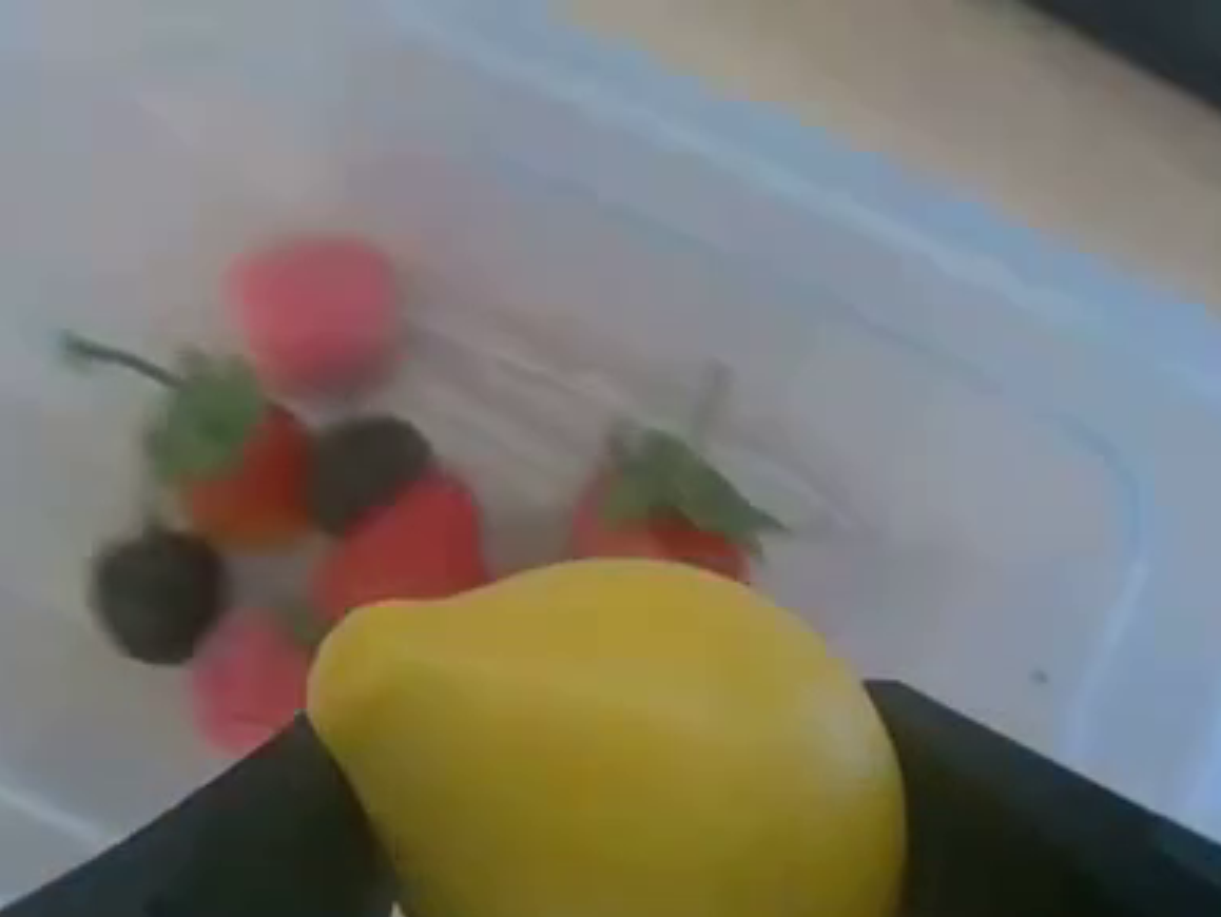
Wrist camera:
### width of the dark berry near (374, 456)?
2.2 cm.

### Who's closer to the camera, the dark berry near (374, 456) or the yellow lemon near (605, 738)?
The yellow lemon.

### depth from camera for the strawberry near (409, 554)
17.1 cm.

